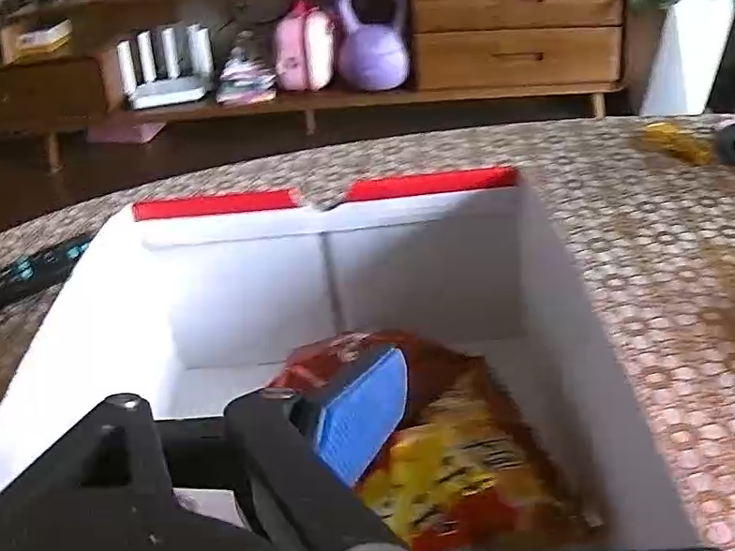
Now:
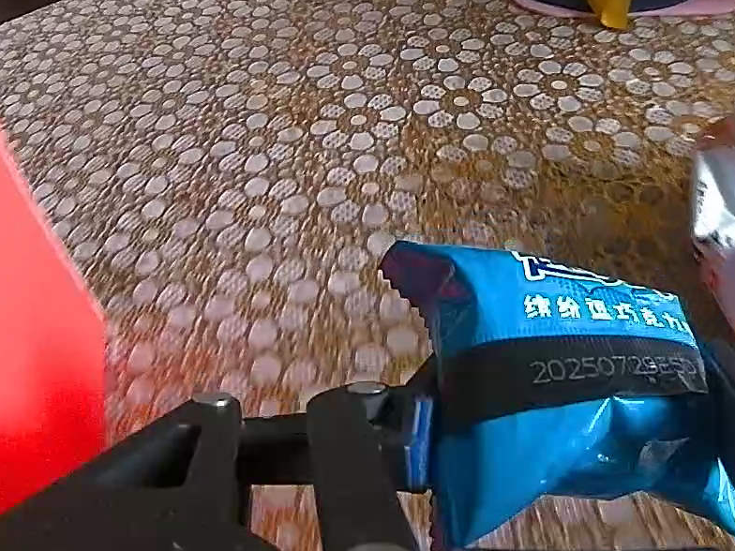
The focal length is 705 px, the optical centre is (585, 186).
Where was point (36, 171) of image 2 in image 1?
hidden
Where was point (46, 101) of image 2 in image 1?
hidden
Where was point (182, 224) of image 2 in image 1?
hidden
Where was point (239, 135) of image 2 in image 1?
[585, 241]
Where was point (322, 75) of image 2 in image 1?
[631, 211]
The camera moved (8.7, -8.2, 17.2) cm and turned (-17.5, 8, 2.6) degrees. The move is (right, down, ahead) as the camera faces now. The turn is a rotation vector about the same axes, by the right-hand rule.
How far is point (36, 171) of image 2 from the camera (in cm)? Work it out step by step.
In image 1: hidden, so can't triangulate
Estimated depth ~ 26.0 cm
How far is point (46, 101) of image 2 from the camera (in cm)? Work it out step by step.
In image 1: hidden, so can't triangulate
Estimated depth ~ 29.6 cm
